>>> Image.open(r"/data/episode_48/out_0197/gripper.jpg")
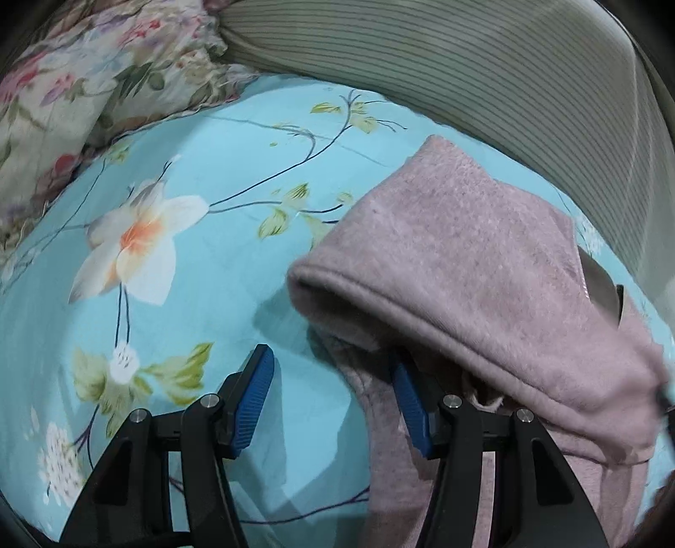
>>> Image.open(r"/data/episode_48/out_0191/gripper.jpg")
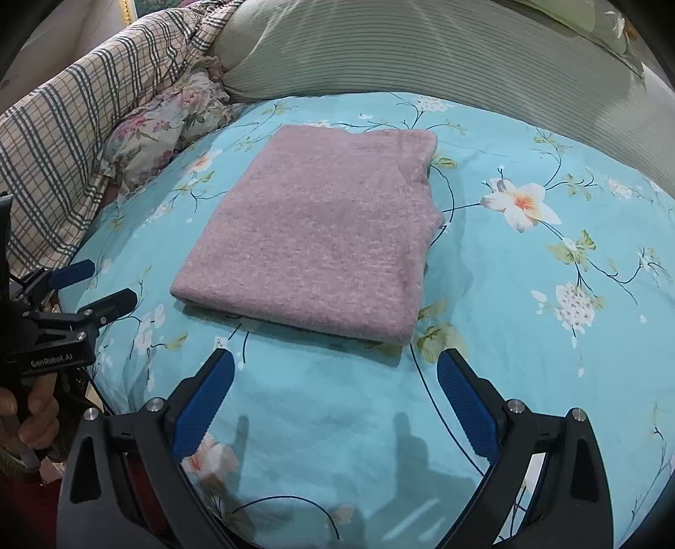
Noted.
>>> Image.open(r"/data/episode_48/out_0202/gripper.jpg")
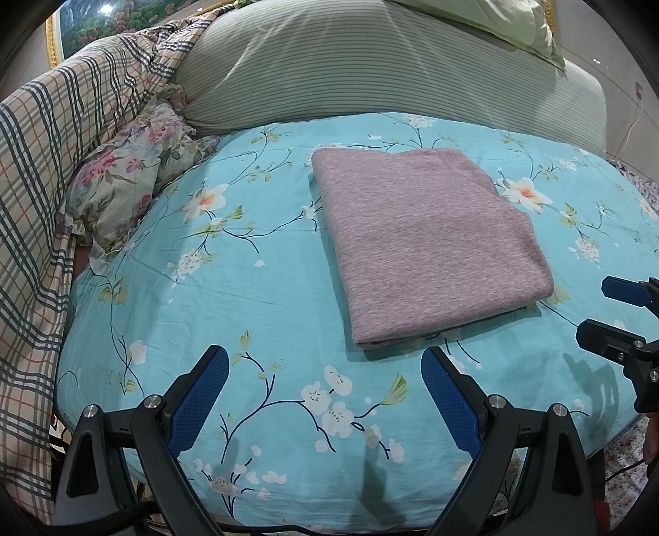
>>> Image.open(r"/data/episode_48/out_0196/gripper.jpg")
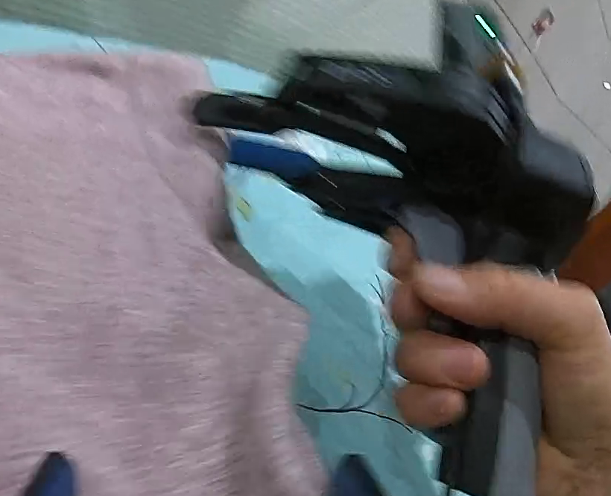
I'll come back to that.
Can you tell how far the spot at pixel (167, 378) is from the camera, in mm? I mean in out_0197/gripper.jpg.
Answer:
~99 millimeters
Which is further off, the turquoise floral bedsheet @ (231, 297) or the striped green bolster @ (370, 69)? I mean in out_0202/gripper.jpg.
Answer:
The striped green bolster
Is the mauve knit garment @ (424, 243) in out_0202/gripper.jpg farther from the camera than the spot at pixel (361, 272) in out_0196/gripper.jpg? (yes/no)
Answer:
No
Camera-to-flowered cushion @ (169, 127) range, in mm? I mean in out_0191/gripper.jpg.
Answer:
~463 millimeters
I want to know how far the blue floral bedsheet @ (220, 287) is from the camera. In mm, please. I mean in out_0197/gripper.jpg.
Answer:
~126 millimeters
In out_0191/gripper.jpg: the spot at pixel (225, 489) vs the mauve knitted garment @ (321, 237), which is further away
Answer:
The mauve knitted garment @ (321, 237)
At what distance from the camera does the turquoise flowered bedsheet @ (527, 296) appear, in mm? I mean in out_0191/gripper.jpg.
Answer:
~188 millimeters
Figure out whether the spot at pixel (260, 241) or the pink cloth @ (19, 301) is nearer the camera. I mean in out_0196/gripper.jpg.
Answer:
The pink cloth @ (19, 301)
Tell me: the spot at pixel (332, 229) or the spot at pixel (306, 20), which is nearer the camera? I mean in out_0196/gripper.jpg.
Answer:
The spot at pixel (332, 229)
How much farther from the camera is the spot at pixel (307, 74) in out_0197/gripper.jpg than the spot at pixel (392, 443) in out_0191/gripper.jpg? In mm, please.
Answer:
113 millimeters
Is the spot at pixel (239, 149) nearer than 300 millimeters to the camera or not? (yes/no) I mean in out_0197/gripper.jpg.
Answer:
Yes
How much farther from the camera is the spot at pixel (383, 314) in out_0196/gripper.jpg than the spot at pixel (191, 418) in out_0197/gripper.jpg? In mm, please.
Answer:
258 millimeters
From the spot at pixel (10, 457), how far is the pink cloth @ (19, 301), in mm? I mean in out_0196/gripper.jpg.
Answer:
~60 millimeters
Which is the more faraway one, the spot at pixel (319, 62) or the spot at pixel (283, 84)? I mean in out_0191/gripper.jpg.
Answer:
The spot at pixel (283, 84)
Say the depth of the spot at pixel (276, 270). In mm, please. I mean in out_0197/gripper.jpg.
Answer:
~135 millimeters
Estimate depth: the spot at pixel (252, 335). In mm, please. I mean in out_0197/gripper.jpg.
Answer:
~118 millimeters
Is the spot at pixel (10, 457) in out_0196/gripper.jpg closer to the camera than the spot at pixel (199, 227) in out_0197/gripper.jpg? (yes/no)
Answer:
Yes
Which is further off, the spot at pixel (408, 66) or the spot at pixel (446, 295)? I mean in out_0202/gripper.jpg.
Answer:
The spot at pixel (408, 66)
